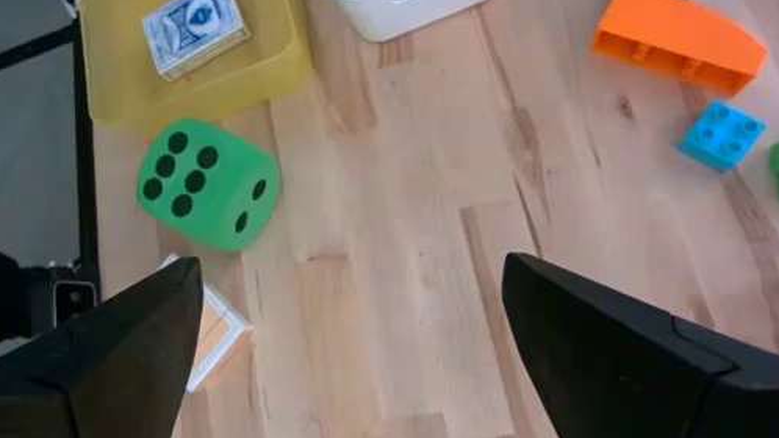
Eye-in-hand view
Tell me the sideways distance I'd have to cover to line up with the small blue block at pixel (723, 135). [cm]
Answer:
Right by 24.3 cm.
In this wrist-cam shot, is the green die at pixel (210, 177) on the left or the right side of the fingers?
Answer:
Left.
Moving forward 40 cm along where it's aimed, does the hand stay short of the green die at pixel (210, 177)? Write 1 for yes and 0 for no.
Answer:
0
how far ahead of the gripper tips is the small blue block at pixel (723, 135) along its axis
[cm]
Answer:
Approximately 21.1 cm.
